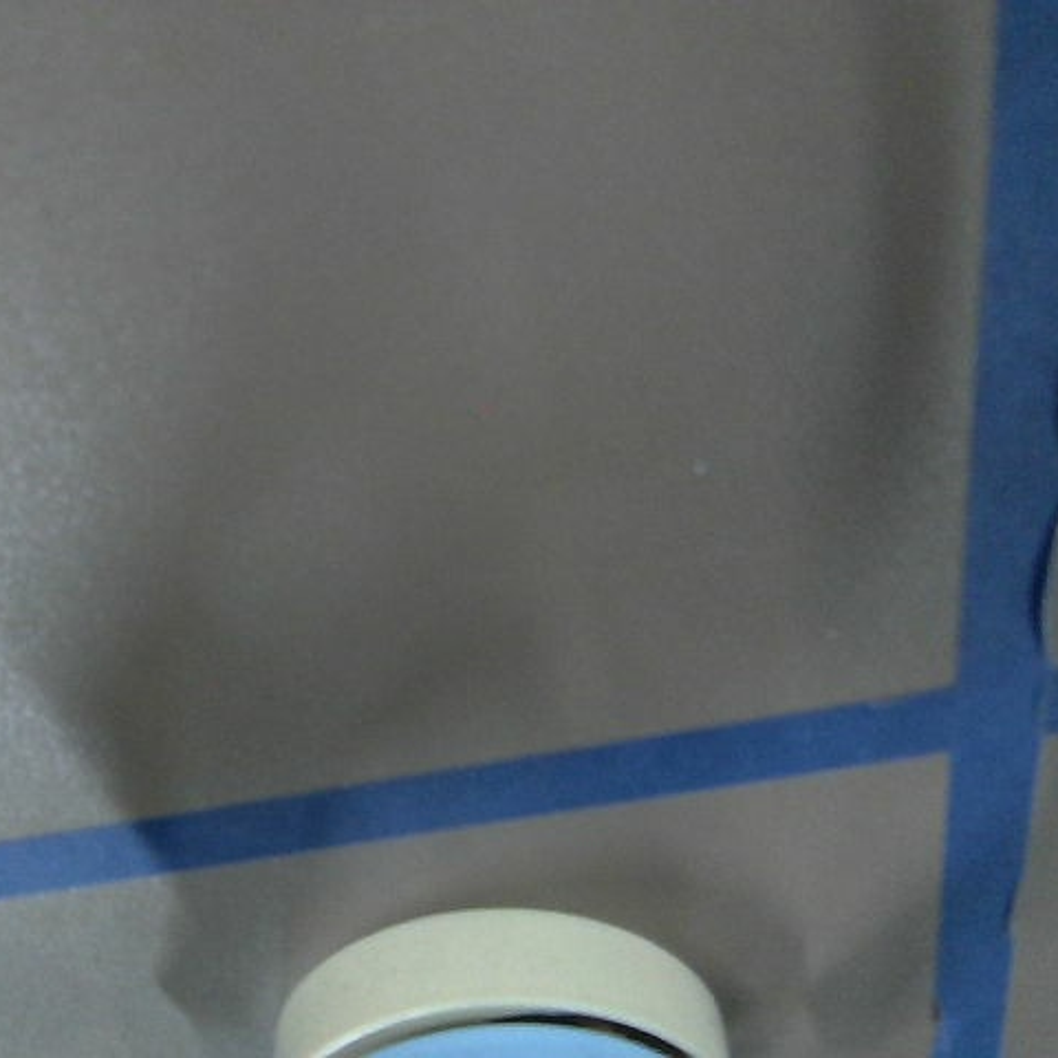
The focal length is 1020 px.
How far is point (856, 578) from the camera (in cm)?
12.1
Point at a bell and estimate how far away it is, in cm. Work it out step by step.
Location: (499, 1006)
Endpoints: (298, 983), (704, 983)
Apparent span = 704 − 298 = 406 px
Physical span ≈ 5.8 cm
Depth = focal length × physical span / apparent span = 1020 × 5.8 / 406 = 14.6 cm
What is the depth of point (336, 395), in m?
0.11
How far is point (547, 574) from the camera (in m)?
0.12
